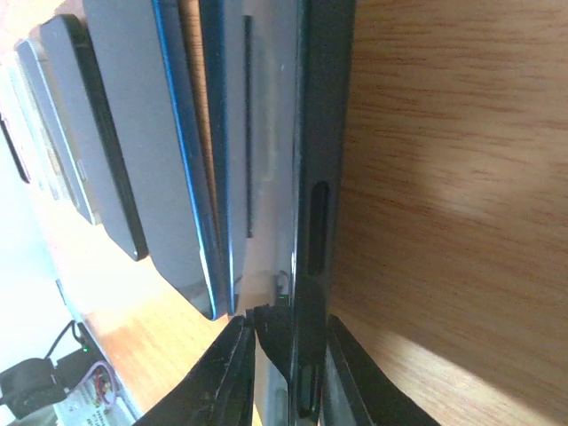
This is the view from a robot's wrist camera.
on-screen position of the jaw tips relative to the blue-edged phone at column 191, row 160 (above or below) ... below
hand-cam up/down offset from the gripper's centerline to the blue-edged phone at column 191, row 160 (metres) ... 0.033 up
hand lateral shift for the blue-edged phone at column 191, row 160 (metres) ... 0.034 to the left
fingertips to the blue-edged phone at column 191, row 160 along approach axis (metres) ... 0.052
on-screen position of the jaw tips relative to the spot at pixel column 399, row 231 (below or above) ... below
